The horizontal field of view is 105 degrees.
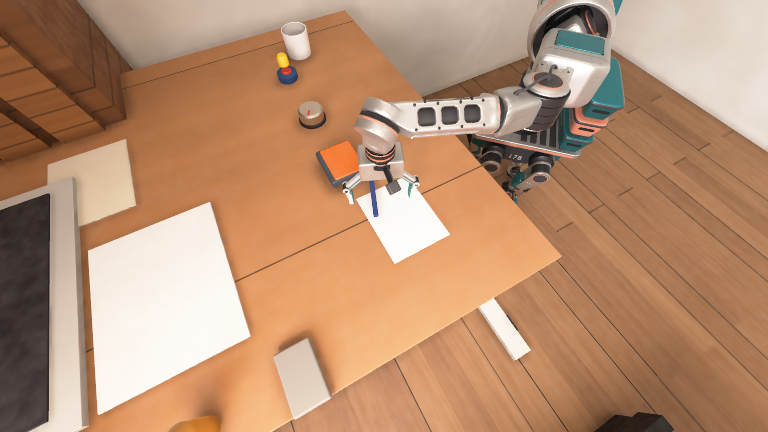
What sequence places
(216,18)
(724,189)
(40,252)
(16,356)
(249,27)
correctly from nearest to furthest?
(16,356), (40,252), (216,18), (249,27), (724,189)

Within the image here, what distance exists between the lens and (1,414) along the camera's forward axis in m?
0.577

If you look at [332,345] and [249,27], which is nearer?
[332,345]

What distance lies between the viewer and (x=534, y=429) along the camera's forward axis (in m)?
1.281

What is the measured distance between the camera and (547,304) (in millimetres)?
1536

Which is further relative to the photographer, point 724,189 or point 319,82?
point 724,189

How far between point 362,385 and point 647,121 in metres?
2.632

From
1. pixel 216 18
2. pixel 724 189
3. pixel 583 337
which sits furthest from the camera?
pixel 724 189

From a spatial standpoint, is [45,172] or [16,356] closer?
[16,356]

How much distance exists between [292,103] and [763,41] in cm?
288.6

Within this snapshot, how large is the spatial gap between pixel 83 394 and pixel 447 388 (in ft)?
4.102

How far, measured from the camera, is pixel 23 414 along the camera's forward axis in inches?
22.71

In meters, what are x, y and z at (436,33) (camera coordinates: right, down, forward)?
(0.336, -1.169, 1.896)

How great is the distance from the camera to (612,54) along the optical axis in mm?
2553

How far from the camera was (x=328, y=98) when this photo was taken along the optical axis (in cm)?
104.4

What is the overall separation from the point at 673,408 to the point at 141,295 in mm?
2072

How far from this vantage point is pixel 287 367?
0.614 meters

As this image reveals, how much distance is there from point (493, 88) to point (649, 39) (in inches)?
50.47

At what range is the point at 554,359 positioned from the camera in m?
1.412

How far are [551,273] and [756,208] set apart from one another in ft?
4.672

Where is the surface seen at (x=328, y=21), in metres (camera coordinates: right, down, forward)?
(-0.240, -0.840, 1.279)

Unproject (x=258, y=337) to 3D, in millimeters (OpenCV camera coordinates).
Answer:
(-282, 273, 666)

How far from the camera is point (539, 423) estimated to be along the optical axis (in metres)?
1.291
